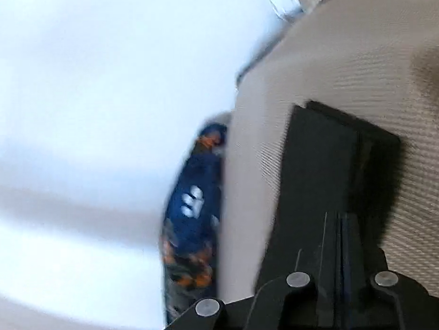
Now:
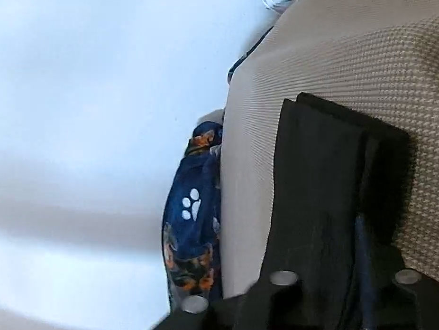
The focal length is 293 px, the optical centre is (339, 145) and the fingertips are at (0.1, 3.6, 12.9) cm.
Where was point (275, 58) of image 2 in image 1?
[284, 66]
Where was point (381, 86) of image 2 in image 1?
[378, 96]
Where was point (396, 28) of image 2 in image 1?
[395, 44]
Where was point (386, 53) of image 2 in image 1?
[384, 67]
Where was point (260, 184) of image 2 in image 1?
[264, 186]
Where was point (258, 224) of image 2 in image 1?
[260, 222]
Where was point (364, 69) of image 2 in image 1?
[364, 80]
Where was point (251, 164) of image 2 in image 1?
[255, 166]
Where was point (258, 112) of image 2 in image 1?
[266, 116]
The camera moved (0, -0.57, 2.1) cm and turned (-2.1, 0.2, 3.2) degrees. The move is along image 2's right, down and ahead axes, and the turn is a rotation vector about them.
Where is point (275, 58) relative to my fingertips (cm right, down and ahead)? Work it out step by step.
In image 1: (284, 66)
Lens distortion: small
With the camera's turn undone = (284, 66) rotated by (2.1, -0.2, -3.2) degrees = (278, 58)
Parallax in x = 278 - 275 = 3 px, too small to triangulate
Depth: about 32.3 cm
Right of the camera: about -7.4 cm
Down from the camera: about -10.1 cm
From the fingertips = (right, down, depth) - fingertips = (-7.4, -10.1, 32.3) - (0.1, 3.6, 12.9) = (-7.5, -13.7, 19.4) cm
Between the fingers? no
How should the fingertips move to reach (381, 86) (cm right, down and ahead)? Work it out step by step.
In image 1: (378, 96)
Lens distortion: small
With the camera's turn undone = (378, 96) rotated by (2.1, -0.2, -3.2) degrees = (374, 83)
Parallax in x = 374 - 381 = -7 px, too small to triangulate
Depth: about 14.1 cm
Right of the camera = (x - centre x) * depth / focal length = (381 - 339) * 14.1 / 293 = 2.0 cm
Down from the camera = (y - centre y) * depth / focal length = (86 - 145) * 14.1 / 293 = -2.8 cm
From the fingertips = (right, down, depth) - fingertips = (2.0, -2.8, 14.1) - (0.1, 3.6, 12.9) = (1.9, -6.4, 1.2) cm
Between the fingers? no
